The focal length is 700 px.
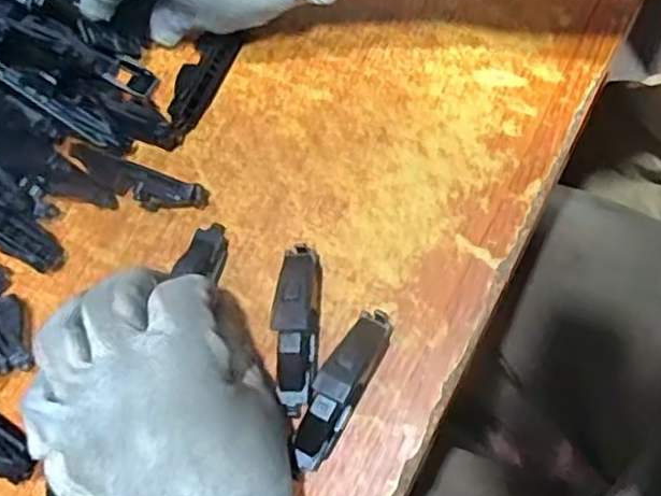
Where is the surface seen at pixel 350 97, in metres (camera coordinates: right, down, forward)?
(0.013, -0.086, 0.395)

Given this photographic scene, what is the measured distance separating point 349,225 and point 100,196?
0.136 meters

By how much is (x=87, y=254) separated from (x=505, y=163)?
0.229m

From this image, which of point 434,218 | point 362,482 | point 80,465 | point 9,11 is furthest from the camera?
point 9,11

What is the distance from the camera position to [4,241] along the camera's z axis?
0.385 meters

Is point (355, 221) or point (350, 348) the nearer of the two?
point (350, 348)

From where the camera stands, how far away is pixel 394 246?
0.360 meters

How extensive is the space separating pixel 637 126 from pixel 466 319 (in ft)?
0.823

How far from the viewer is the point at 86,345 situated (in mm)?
300

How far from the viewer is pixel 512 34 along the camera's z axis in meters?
0.384

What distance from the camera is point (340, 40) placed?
1.333 feet

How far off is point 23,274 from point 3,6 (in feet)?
0.480

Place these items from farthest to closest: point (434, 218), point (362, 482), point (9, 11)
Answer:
point (9, 11)
point (434, 218)
point (362, 482)

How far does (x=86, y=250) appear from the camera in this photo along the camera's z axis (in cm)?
39.6

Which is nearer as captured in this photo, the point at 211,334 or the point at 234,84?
the point at 211,334

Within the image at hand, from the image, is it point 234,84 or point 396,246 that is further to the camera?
point 234,84

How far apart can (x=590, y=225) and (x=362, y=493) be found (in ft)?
0.799

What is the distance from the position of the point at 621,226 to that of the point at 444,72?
17.5cm

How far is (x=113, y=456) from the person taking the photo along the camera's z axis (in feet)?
0.943

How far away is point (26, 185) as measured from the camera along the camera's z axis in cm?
38.4

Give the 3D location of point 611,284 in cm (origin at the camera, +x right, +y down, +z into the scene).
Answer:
(18.1, 2.4, 43.0)

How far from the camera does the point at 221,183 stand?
39.2 cm

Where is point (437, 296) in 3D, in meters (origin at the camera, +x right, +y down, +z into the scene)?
(0.055, 0.024, 0.347)
